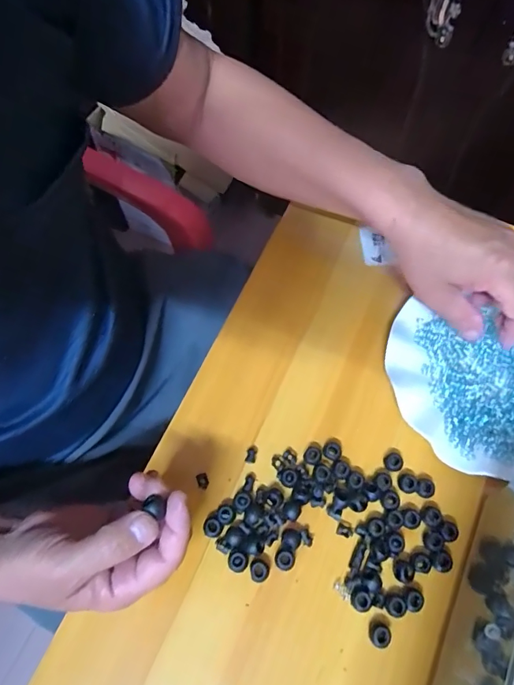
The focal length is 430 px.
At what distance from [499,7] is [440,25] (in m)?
0.071

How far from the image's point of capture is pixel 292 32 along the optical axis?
65.0 cm

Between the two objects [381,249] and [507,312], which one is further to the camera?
[381,249]

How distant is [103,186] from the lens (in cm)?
50.3

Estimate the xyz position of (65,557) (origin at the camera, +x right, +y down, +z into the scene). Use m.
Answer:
(-0.113, 0.126, 0.254)

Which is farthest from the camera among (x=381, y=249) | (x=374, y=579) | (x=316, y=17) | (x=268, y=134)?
(x=316, y=17)

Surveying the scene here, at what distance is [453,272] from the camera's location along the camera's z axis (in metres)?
0.317

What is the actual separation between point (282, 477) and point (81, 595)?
16.5 centimetres

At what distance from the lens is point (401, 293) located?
0.424m

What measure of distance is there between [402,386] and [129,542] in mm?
247

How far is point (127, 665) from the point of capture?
1.265ft

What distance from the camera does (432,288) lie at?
33.4 cm

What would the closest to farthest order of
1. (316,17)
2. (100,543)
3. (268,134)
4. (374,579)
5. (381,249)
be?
(100,543) → (374,579) → (268,134) → (381,249) → (316,17)

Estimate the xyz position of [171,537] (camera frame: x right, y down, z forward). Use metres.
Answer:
(-0.054, 0.123, 0.272)

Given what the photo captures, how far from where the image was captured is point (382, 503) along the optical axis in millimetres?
347

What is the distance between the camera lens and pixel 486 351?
39.6cm

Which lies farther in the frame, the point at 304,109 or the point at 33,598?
the point at 304,109

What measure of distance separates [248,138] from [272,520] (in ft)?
1.036

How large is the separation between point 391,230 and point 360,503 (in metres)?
0.216

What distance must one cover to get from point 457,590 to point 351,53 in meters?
0.705

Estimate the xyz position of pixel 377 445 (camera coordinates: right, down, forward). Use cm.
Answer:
(10.4, 8.8, 37.0)

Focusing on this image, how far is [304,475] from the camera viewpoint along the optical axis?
359 mm

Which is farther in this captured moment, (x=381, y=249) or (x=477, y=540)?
(x=381, y=249)
